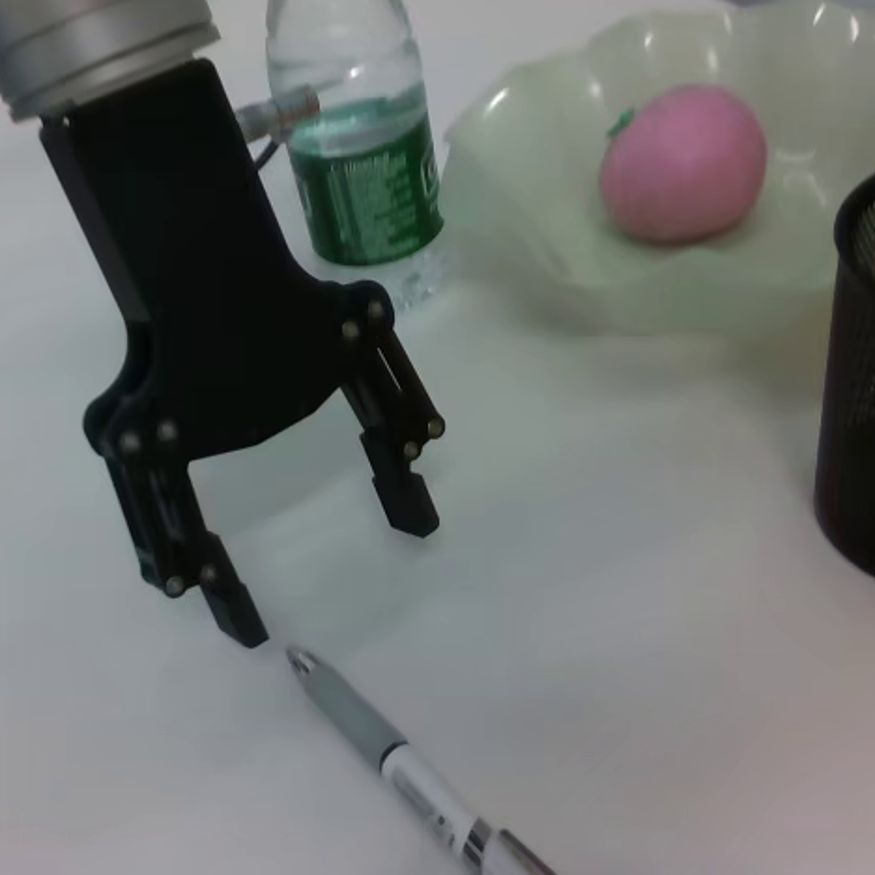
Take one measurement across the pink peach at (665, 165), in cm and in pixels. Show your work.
Physical span: about 6.3 cm
Edge pixels: (601, 165), (765, 165)
Span in the image = 765 - 601 = 164 px
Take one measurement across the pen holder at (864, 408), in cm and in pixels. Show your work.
Physical span: about 11.2 cm
Edge pixels: (858, 186), (858, 567)
Span in the image = 567 - 186 = 381 px
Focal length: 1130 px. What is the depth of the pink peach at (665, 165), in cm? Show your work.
Distance = focal length * physical span / span in the image = 1130 * 6.3 / 164 = 43.4 cm
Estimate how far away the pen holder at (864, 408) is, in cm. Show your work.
Distance = focal length * physical span / span in the image = 1130 * 11.2 / 381 = 33.2 cm
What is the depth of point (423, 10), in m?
0.74
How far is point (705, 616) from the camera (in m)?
0.34
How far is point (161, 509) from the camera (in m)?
0.30
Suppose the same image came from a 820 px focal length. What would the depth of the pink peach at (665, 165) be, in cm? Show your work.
Distance = focal length * physical span / span in the image = 820 * 6.3 / 164 = 31.5 cm
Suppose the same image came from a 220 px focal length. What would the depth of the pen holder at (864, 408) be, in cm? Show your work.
Distance = focal length * physical span / span in the image = 220 * 11.2 / 381 = 6.5 cm
